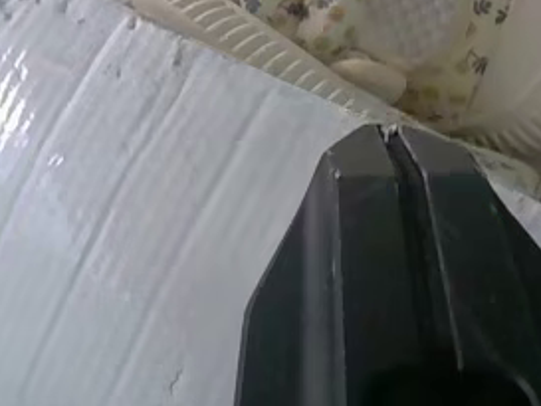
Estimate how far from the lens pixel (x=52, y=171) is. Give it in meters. ~0.183 m.
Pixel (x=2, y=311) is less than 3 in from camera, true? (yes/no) No.
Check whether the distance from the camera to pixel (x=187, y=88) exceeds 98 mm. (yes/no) Yes.
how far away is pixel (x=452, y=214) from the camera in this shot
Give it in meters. ~0.070 m.
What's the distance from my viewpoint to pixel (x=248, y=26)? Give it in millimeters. ~206 mm.
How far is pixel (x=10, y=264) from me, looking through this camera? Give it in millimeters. ~184 mm.
